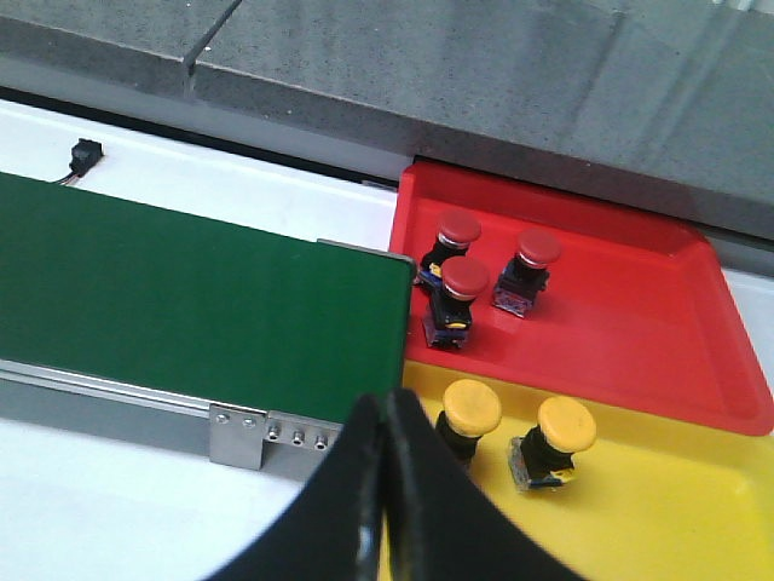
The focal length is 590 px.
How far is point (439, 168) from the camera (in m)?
0.601
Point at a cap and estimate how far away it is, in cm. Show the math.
Position in the image: (472, 404)
Edges: (444, 407), (501, 407)
Size in the image = 501 − 444 = 57 px
True size ≈ 3.6 cm
Distance from the camera = focal length × true size / size in the image = 590 × 3.6 / 57 = 37.3 cm
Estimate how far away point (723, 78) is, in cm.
77.6
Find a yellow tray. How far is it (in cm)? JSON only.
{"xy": [670, 499], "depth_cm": 43.7}
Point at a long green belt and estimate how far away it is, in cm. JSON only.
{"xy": [122, 291], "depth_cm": 38.7}
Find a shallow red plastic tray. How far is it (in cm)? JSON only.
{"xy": [635, 327], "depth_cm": 55.4}
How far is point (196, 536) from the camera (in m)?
0.362
